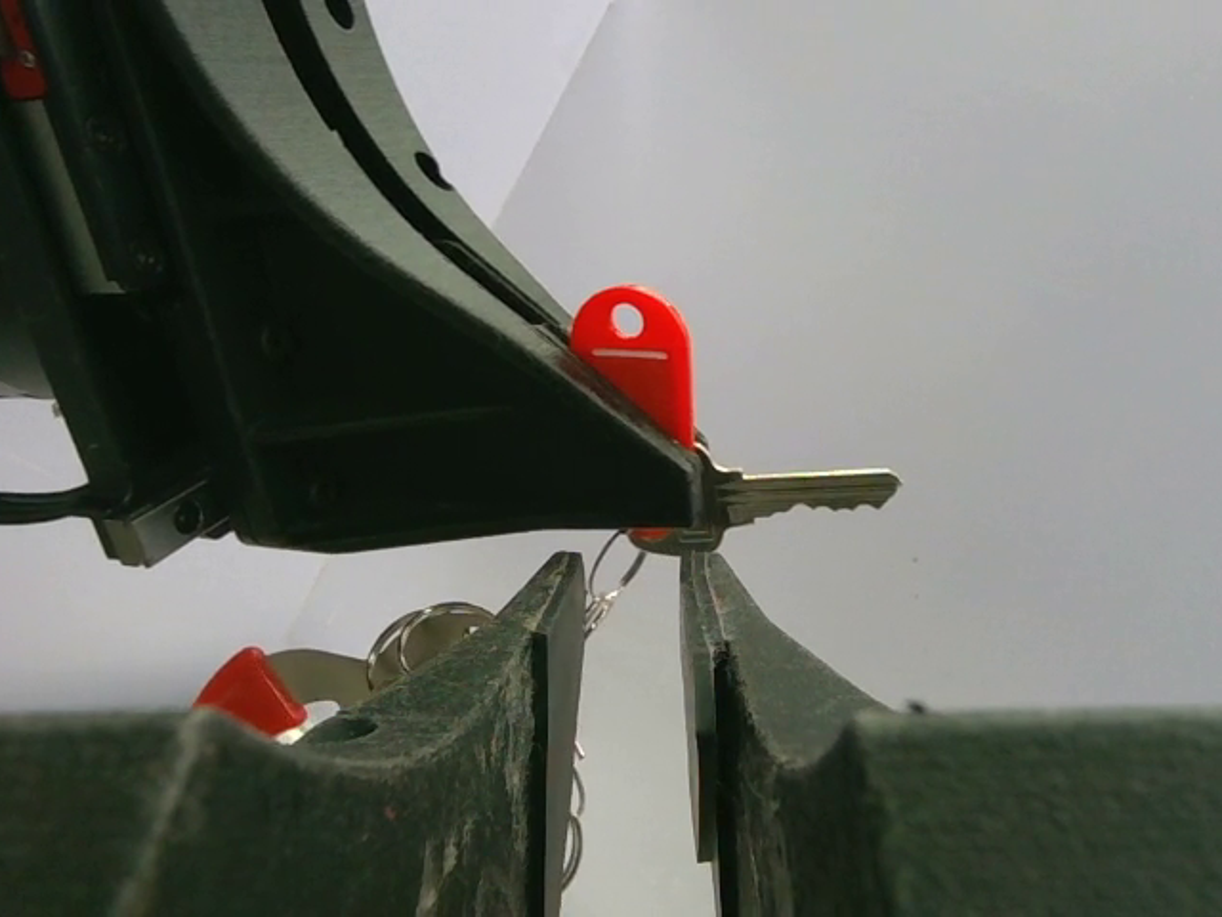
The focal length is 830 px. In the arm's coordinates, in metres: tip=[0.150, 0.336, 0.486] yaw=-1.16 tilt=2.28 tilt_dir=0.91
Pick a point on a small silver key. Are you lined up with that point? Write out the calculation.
Small silver key: at (747, 497)
Going straight down, the gripper lands at: (634, 566)
Gap right in the picture ≈ 0.013 m
Gap up in the picture ≈ 0.007 m
Picture right, in the arm's axes = (cos(yaw), sin(yaw)) = (cos(-1.16), sin(-1.16)) = (0.399, -0.917)
Picture up, in the arm's axes = (-sin(yaw), cos(yaw)) = (0.917, 0.399)
Move = gap right · picture right + gap up · picture up = 0.013 · (0.399, -0.917) + 0.007 · (0.917, 0.399) = (0.012, -0.009) m
New position = tip + move = (0.150, 0.336) + (0.012, -0.009) = (0.162, 0.327) m
Length of the move = √(0.012² + (-0.009)²) = 0.015 m
Lined up (within 0.02 m)? 0.015 < 0.02, so yes
